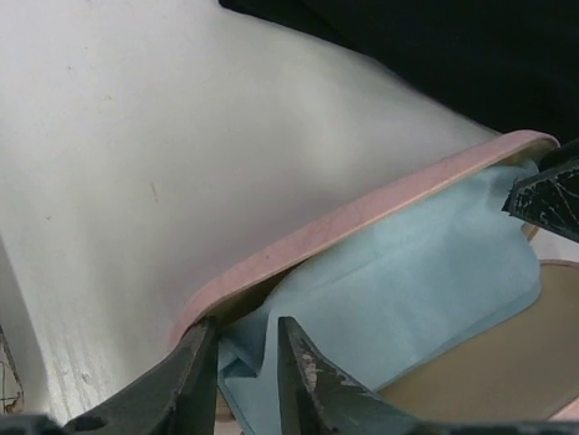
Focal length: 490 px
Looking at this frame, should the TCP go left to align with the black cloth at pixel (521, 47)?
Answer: No
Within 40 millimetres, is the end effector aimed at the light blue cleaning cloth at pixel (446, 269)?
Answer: No
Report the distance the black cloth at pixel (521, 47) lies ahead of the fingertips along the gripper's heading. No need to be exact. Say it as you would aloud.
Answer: One hundred seventeen millimetres
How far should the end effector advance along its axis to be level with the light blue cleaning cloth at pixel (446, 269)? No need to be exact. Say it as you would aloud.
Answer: Thirty millimetres
